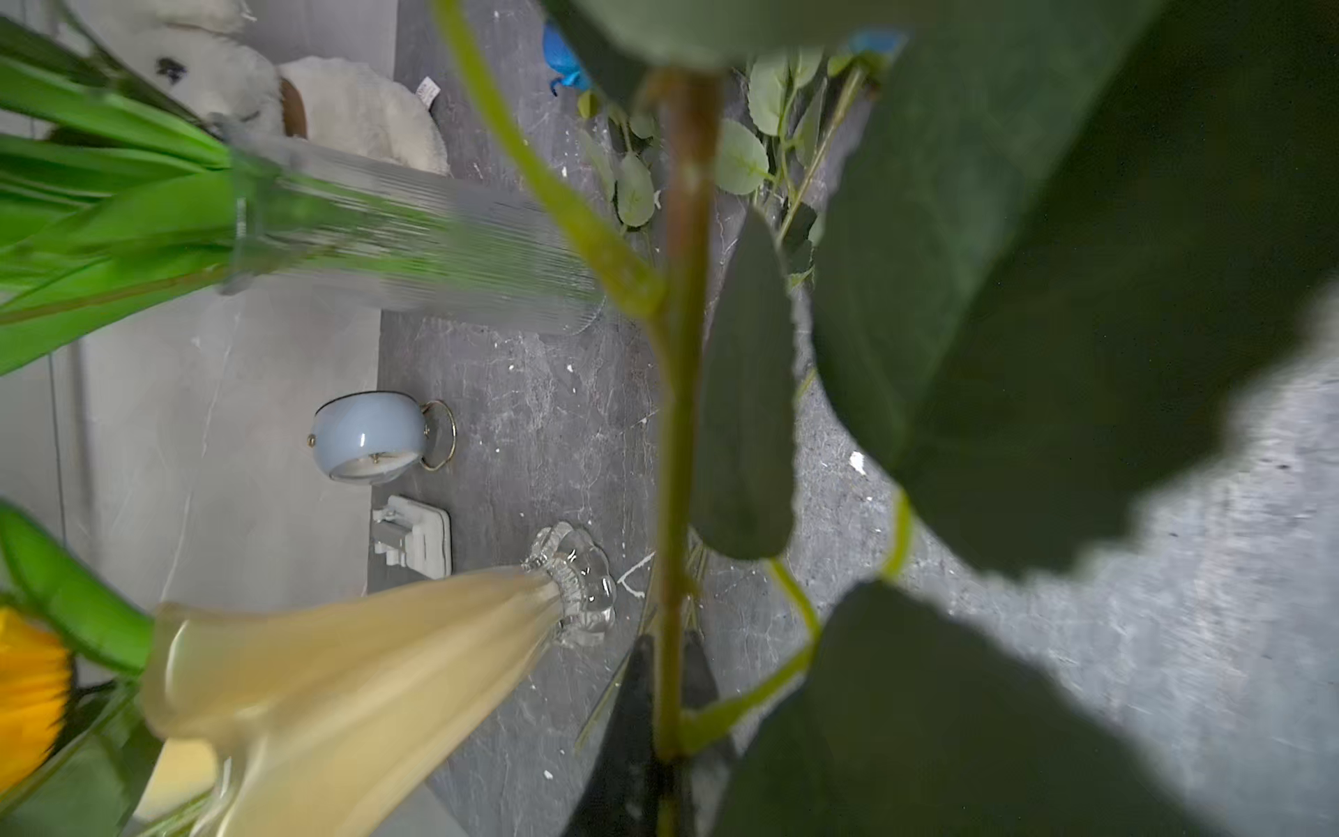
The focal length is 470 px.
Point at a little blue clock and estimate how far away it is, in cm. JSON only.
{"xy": [369, 435], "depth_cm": 39.6}
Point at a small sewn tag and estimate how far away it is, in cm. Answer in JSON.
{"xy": [429, 88], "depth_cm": 43.8}
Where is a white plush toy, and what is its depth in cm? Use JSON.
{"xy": [347, 109], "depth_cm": 36.8}
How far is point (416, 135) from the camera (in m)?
0.413
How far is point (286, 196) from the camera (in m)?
0.193
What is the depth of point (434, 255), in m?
0.248
